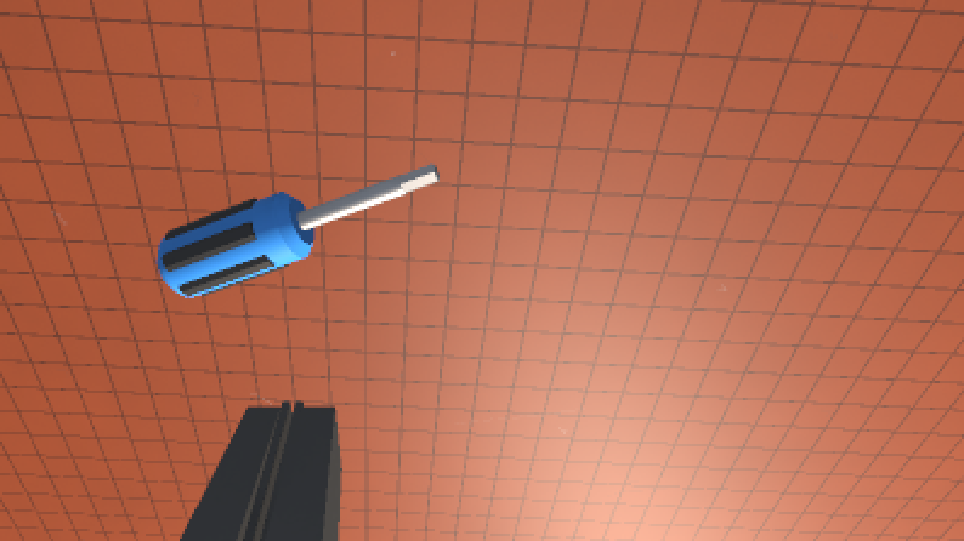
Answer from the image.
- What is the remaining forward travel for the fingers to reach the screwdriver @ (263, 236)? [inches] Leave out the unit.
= 2.5
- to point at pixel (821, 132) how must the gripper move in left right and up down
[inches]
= 5.2 to the right, 1.3 up
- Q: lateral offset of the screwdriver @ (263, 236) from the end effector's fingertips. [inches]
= 0.8 to the left
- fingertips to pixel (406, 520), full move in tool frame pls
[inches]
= 0.6 to the right, 6.0 down, 3.6 forward
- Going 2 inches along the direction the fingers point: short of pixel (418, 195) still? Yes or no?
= yes
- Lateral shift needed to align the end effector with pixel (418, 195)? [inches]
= 0.9 to the right
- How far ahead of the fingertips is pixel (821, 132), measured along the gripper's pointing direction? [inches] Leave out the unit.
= 3.1
